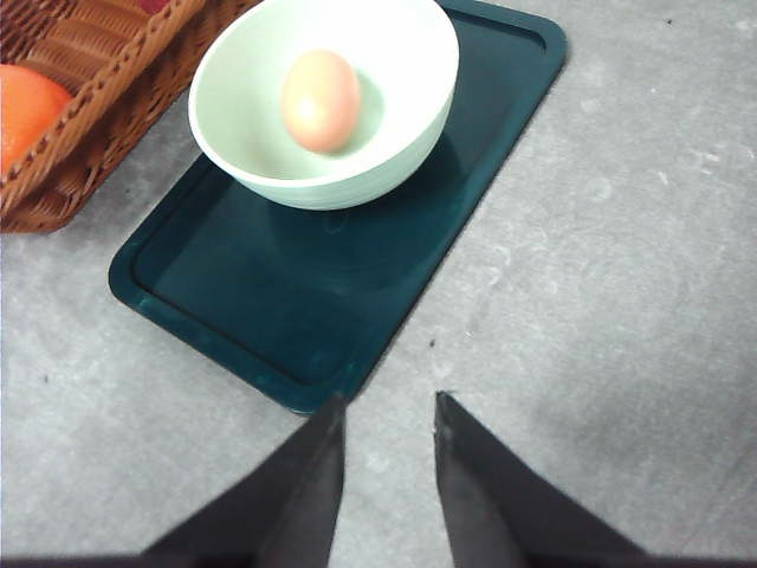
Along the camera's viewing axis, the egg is 27.8 centimetres out.
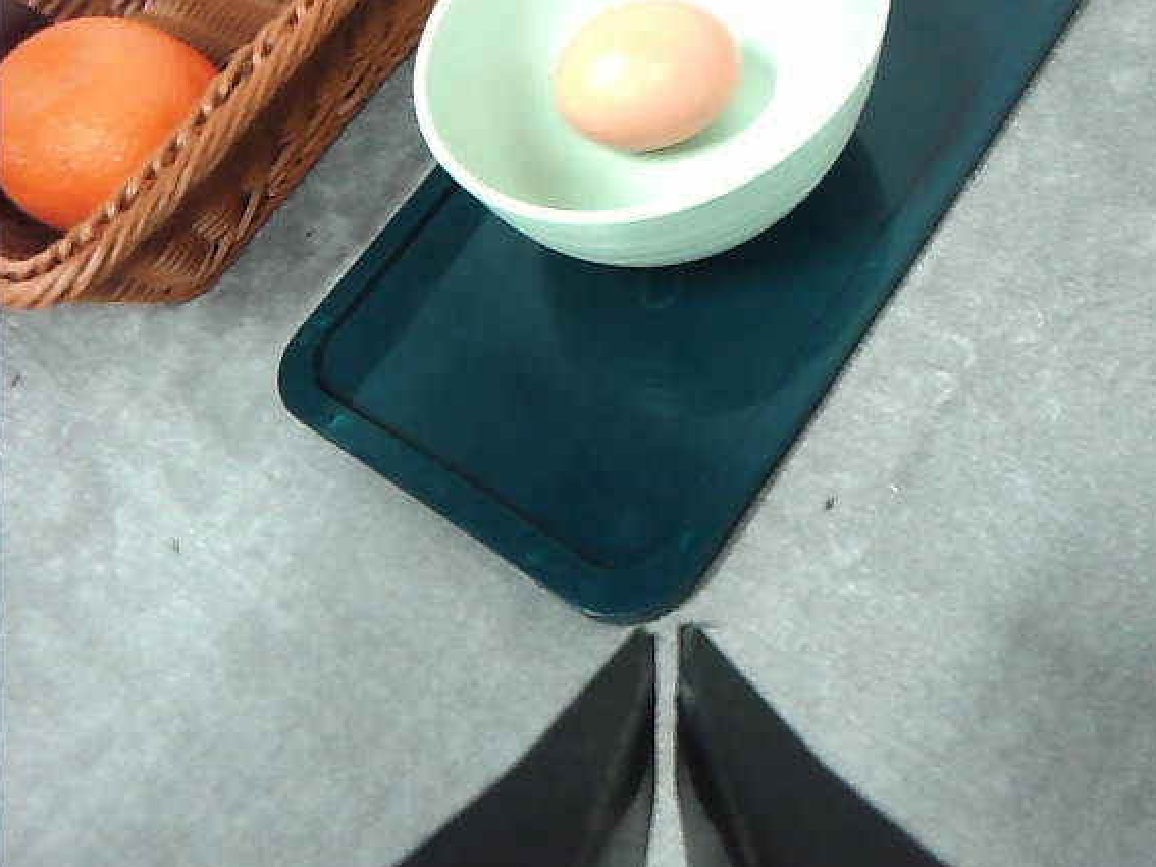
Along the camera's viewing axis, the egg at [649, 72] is 27.2 centimetres out.
